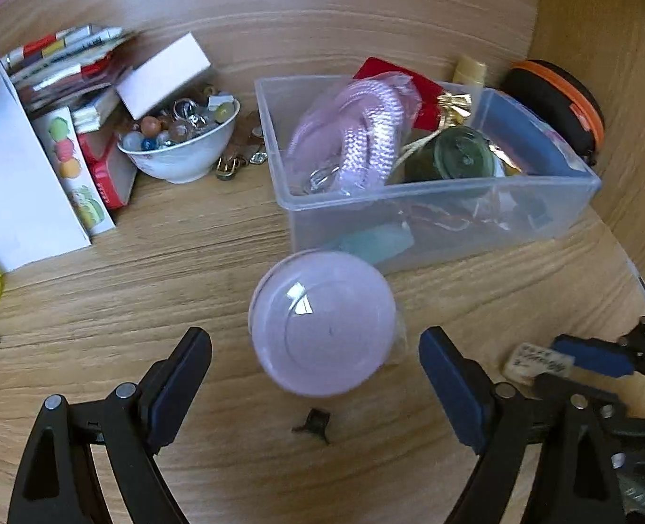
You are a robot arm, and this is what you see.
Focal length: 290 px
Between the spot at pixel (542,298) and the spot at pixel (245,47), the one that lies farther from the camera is the spot at pixel (245,47).
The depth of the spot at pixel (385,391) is 0.135 m.
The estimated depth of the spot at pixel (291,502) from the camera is 0.098 m.
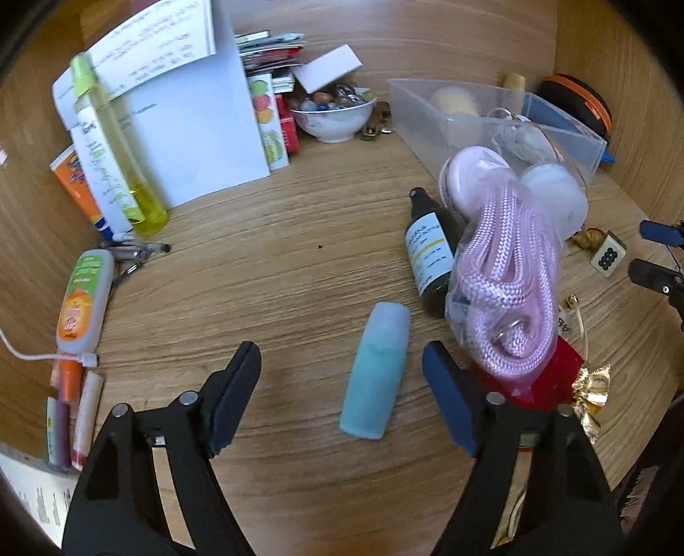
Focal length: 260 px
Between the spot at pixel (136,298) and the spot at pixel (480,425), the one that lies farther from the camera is the spot at pixel (136,298).
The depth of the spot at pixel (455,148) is 0.185 m.
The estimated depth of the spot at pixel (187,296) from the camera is 0.170 m.
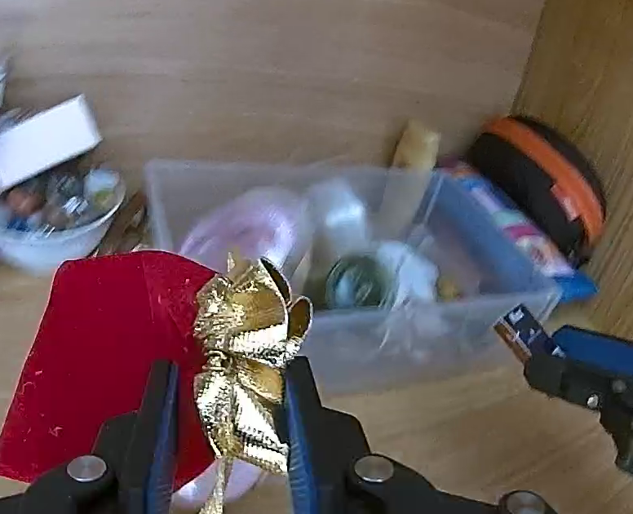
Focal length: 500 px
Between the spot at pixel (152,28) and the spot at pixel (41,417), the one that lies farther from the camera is the spot at pixel (152,28).
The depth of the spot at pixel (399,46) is 0.417 m.
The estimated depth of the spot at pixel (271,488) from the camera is 0.238 m.
